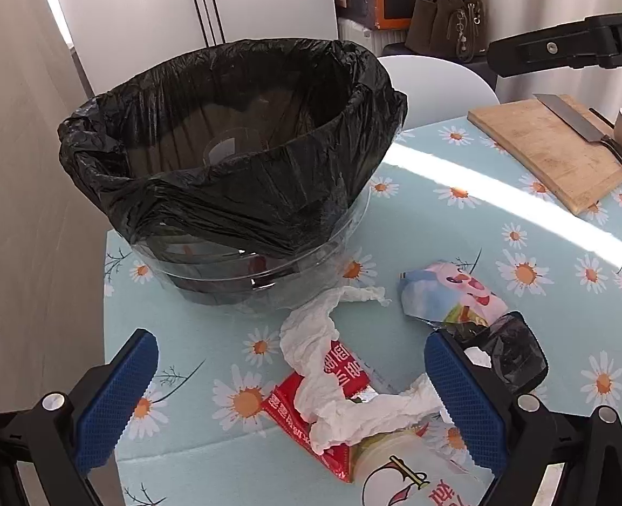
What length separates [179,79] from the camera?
0.299 metres

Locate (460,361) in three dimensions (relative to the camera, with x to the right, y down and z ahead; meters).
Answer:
(0.045, 0.033, 0.090)

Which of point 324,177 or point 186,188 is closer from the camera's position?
point 186,188

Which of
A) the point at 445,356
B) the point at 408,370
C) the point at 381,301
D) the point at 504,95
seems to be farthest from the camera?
the point at 504,95

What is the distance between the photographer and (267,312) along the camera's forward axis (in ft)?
1.021

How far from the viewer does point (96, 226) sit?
768 millimetres

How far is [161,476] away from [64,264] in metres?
0.550

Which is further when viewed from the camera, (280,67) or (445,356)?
(280,67)

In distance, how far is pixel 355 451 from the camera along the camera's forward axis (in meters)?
0.209

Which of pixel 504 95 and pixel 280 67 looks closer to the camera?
pixel 280 67

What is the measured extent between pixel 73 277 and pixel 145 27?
0.893m

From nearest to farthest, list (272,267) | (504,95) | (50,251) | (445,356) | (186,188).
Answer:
(445,356) → (186,188) → (272,267) → (50,251) → (504,95)

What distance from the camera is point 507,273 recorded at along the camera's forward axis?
0.310m

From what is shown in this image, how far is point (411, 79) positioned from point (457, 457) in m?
0.566

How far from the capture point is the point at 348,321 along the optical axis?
0.299 m

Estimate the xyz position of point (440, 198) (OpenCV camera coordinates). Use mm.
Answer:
(160, -66, 384)

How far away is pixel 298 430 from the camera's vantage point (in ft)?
0.729

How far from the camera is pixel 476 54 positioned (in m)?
0.899

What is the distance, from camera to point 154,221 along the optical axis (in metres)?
0.167

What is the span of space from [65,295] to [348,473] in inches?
24.52

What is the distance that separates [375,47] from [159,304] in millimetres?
1171

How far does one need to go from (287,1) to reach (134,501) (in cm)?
140.3

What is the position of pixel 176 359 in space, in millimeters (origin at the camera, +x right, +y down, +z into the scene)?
(-126, 103, 286)
